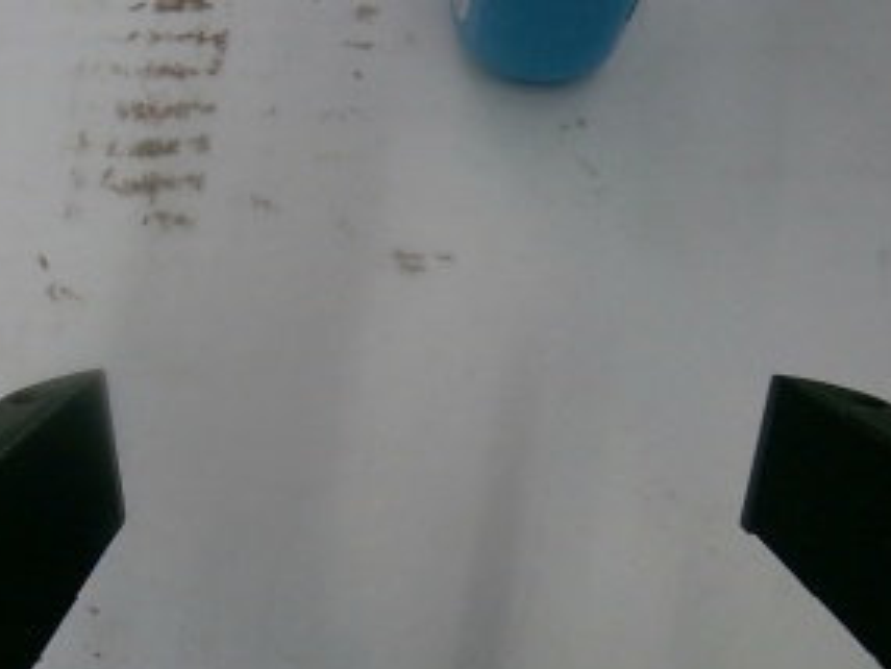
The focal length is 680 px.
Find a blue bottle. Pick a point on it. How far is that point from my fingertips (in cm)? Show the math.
Where the fingertips would meet: at (421, 420), depth ≈ 11.4 cm
Blue bottle: at (539, 39), depth ≈ 16.8 cm
Ahead = object depth − fingertip depth = 16.8 − 11.4 = 5.4 cm
Right of the fingertips ≈ 3.4 cm
Down from the fingertips ≈ -9.1 cm
Straight-line distance = √(ahead² + right² + down²) = √(5.4² + 3.4² + (-9.1)²) = 11.1 cm
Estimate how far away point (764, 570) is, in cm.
17.0
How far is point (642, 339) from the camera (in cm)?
17.9
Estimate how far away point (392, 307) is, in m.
0.185
